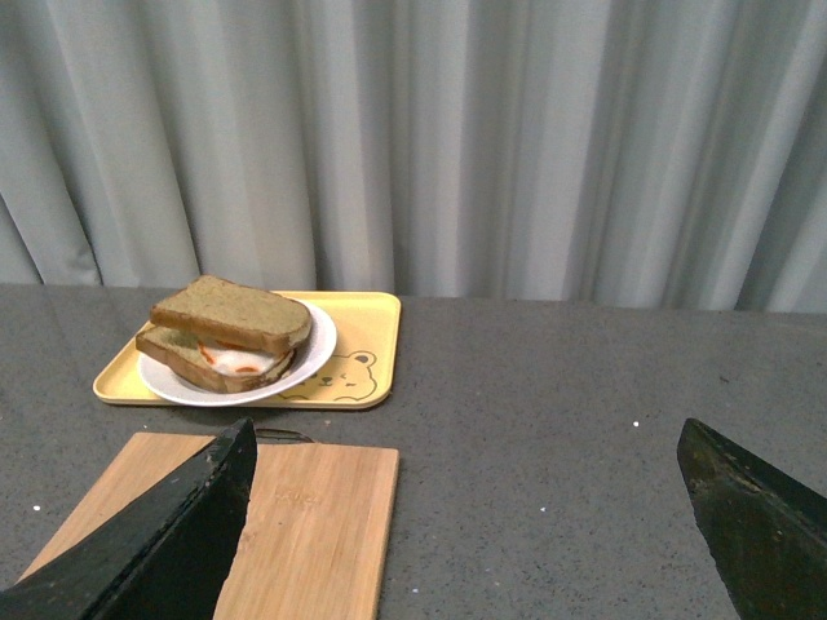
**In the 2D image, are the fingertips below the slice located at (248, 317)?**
yes

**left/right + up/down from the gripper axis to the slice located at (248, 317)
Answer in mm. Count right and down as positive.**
-175, 188

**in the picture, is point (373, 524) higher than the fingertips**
no

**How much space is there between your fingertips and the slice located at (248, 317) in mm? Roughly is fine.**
449

